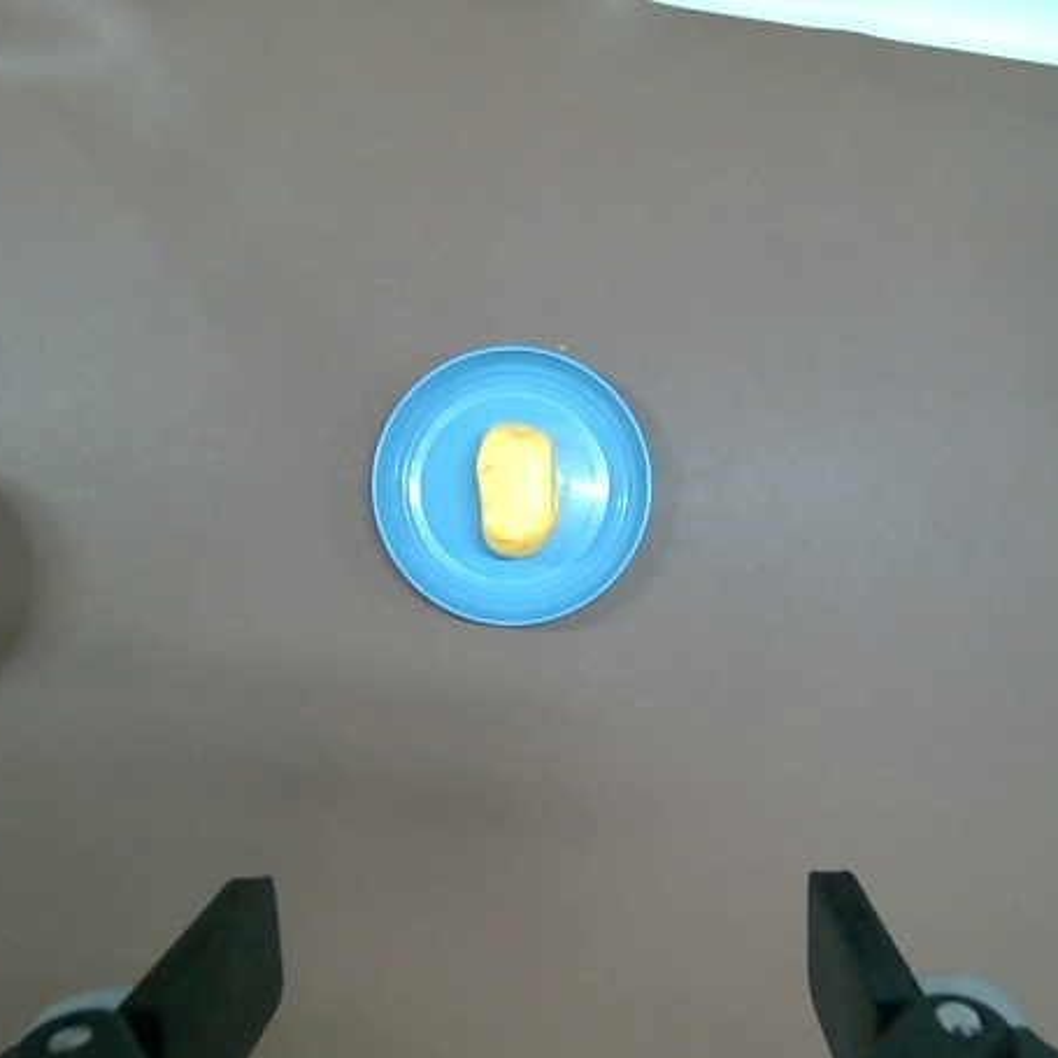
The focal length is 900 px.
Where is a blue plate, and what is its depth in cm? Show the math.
Location: (424, 487)
Endpoints: (511, 347), (511, 624)
Size in the image = 624 − 347 = 277 px
Physical size ≈ 19.7 cm
Depth = focal length × physical size / size in the image = 900 × 19.7 / 277 = 64.0 cm
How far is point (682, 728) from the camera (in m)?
0.66
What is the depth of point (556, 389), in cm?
64.9
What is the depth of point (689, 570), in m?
0.66
